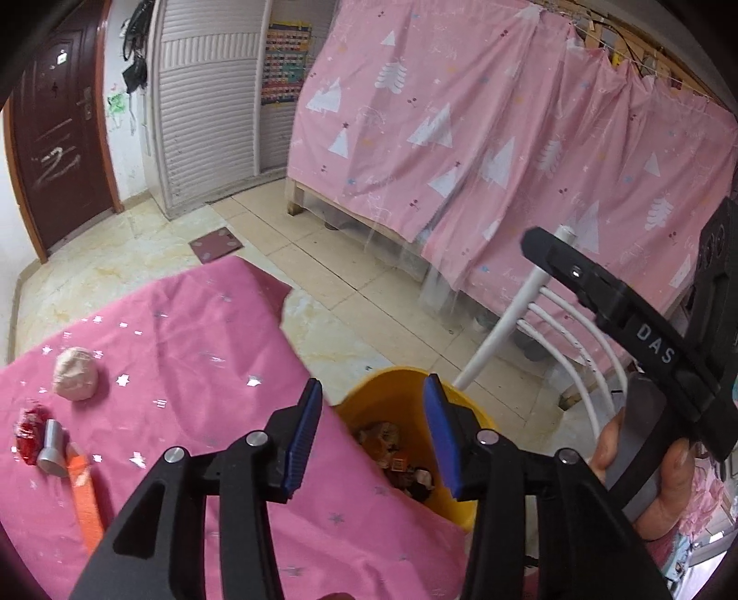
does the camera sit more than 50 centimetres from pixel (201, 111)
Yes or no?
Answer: Yes
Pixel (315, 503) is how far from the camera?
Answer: Approx. 15.6 centimetres
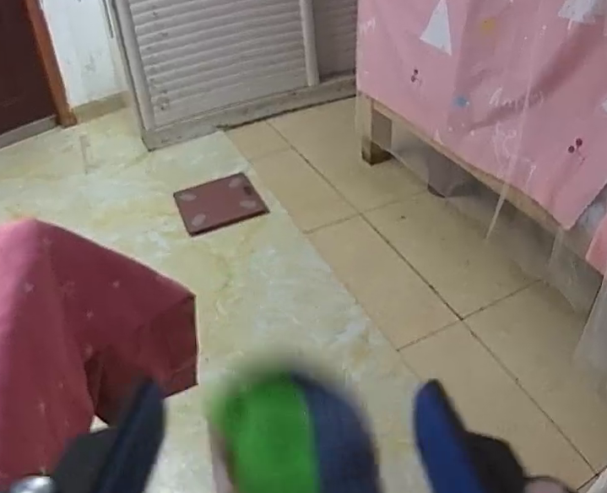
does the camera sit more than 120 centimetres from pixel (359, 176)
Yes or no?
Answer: Yes
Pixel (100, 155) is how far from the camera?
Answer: Approx. 205.1 centimetres
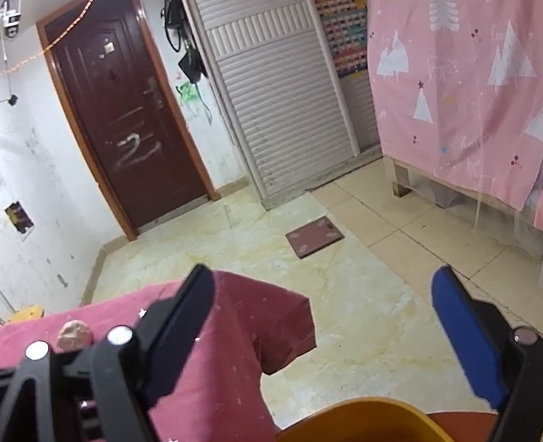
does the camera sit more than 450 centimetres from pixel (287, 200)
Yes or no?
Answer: No
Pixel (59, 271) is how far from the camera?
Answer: Approx. 183.4 centimetres
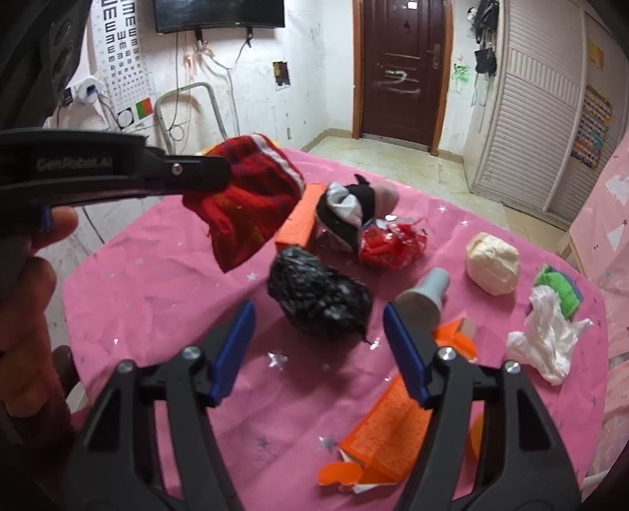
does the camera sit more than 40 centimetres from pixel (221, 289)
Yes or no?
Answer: No
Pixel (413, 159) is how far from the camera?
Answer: Approx. 201.7 centimetres
